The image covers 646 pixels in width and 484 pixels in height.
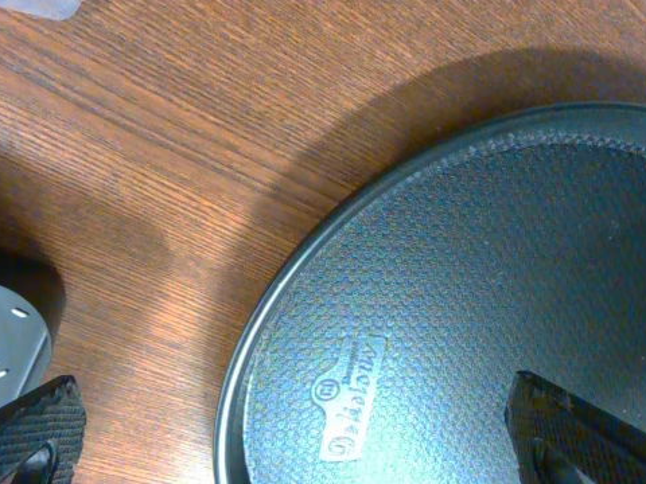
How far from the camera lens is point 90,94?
0.179m

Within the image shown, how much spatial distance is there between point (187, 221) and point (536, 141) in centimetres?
17.7

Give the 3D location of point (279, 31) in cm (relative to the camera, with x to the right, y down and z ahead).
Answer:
(-1.9, -9.1, 18.7)

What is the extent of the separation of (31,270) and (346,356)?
6.38 inches

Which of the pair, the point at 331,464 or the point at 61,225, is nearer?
the point at 61,225

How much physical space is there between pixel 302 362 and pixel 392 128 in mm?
131

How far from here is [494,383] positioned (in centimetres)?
27.1

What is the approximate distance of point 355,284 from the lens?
9.09 inches

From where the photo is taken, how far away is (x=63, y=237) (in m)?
0.194

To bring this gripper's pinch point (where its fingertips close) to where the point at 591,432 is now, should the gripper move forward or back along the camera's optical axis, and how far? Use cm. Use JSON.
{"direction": "back", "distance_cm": 2.4}

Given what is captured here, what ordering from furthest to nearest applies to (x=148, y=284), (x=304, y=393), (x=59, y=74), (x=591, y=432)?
1. (x=304, y=393)
2. (x=148, y=284)
3. (x=59, y=74)
4. (x=591, y=432)

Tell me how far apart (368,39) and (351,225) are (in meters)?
0.085

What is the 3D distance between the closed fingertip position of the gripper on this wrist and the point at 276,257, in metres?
0.127

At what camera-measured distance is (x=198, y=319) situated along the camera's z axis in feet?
0.722

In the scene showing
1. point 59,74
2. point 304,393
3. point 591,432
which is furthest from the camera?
point 304,393

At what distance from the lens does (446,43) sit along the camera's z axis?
20.4 cm

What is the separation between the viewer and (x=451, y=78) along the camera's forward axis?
8.24 inches

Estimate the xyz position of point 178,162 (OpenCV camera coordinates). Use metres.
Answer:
(-0.066, -0.036, 0.195)

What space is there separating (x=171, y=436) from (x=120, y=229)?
0.398 ft

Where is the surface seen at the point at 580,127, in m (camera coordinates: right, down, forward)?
(0.128, -0.057, 0.223)

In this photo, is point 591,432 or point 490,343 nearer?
point 591,432

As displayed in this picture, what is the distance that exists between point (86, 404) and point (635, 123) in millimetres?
316

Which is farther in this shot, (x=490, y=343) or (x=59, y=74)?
(x=490, y=343)

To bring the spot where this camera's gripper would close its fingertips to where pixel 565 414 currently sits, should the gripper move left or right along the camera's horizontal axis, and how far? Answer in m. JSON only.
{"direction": "right", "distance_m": 0.048}

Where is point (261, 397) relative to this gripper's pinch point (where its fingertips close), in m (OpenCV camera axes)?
(-0.028, 0.052, 0.145)

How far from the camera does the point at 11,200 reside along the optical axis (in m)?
0.185

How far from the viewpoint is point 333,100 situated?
201mm
